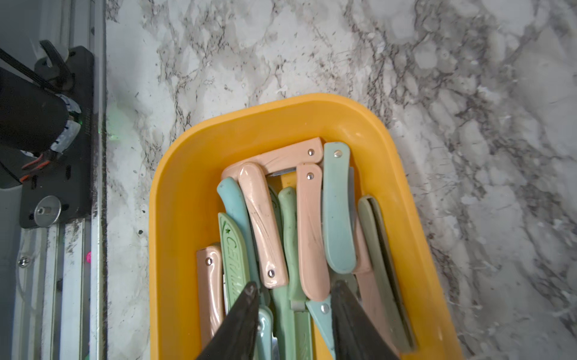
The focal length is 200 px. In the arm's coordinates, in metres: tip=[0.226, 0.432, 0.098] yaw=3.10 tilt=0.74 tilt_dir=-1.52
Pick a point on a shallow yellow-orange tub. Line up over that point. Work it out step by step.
Shallow yellow-orange tub: pixel (175, 186)
Where the gripper would land: (297, 273)
Error right in the picture ≈ -0.088 m
Error up in the picture ≈ 0.057 m
Picture right, in the arm's axes = (cos(yaw), sin(yaw)) = (cos(3.10), sin(3.10)) = (-0.999, 0.042)
Picture up, in the arm's axes = (-sin(yaw), cos(yaw)) = (-0.042, -0.999)
Move = error right * picture right + error up * picture up = -0.088 * (-0.999, 0.042) + 0.057 * (-0.042, -0.999) = (0.086, -0.061) m
Goal = tip + move = (0.226, 0.432) + (0.086, -0.061) = (0.312, 0.371) m
Length of the move = sqrt(0.086^2 + (-0.061)^2) = 0.105 m
Already lined up (within 0.02 m)? 0.105 >= 0.02, so no
